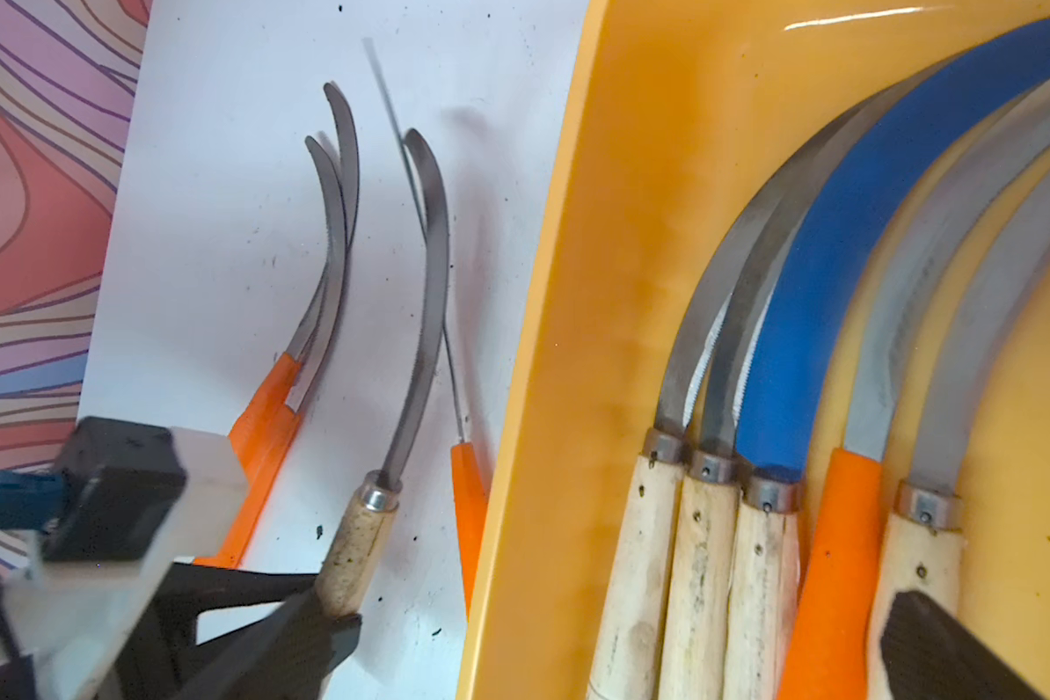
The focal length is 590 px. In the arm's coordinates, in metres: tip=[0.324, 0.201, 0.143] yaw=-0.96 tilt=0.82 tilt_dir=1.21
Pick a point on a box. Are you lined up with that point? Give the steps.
Box: at (579, 129)
Going straight down, the gripper lands at: (797, 521)
Offset right in the picture ≈ -0.049 m
Offset up in the picture ≈ 0.115 m
Picture right, in the arm's axes = (cos(yaw), sin(yaw)) = (cos(-0.96), sin(-0.96)) = (0.574, -0.819)
Picture up, in the arm's axes = (-sin(yaw), cos(yaw)) = (0.819, 0.574)
Move = offset right · picture right + offset up · picture up = -0.049 · (0.574, -0.819) + 0.115 · (0.819, 0.574) = (0.066, 0.106) m
Target = tip + move = (0.324, 0.201) + (0.066, 0.106) = (0.390, 0.307) m
Distance to move = √(0.066² + 0.106²) = 0.125 m
Lined up (within 0.02 m)? 0.125 ≥ 0.02, so no
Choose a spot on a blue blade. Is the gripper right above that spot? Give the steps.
Blue blade: at (871, 240)
Going straight down, the gripper lands at: (797, 521)
Offset right in the picture ≈ 0.027 m
Offset up in the picture ≈ 0.085 m
Picture right, in the arm's axes = (cos(yaw), sin(yaw)) = (cos(-0.96), sin(-0.96)) = (0.574, -0.819)
Picture up, in the arm's axes = (-sin(yaw), cos(yaw)) = (0.819, 0.574)
Move = offset right · picture right + offset up · picture up = 0.027 · (0.574, -0.819) + 0.085 · (0.819, 0.574) = (0.085, 0.027) m
Target = tip + move = (0.324, 0.201) + (0.085, 0.027) = (0.409, 0.228) m
Distance to move = √(0.085² + 0.027²) = 0.089 m
Lined up (within 0.02 m)? 0.089 ≥ 0.02, so no
